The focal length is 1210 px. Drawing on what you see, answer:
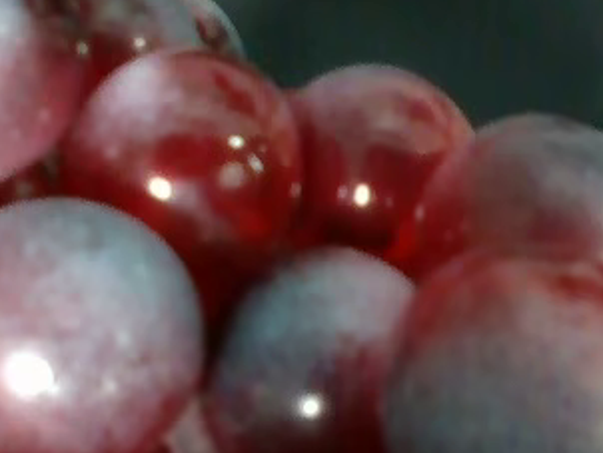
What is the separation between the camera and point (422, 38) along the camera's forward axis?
1.292ft

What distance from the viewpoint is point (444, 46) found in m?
0.40

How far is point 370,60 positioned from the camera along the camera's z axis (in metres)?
0.39

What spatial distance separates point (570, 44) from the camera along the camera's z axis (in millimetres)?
405

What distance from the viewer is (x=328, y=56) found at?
38.7 cm

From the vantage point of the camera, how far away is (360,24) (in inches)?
15.34

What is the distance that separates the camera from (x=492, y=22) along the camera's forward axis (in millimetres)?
400

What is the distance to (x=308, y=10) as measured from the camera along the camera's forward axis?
0.39 m

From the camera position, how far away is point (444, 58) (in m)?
0.40
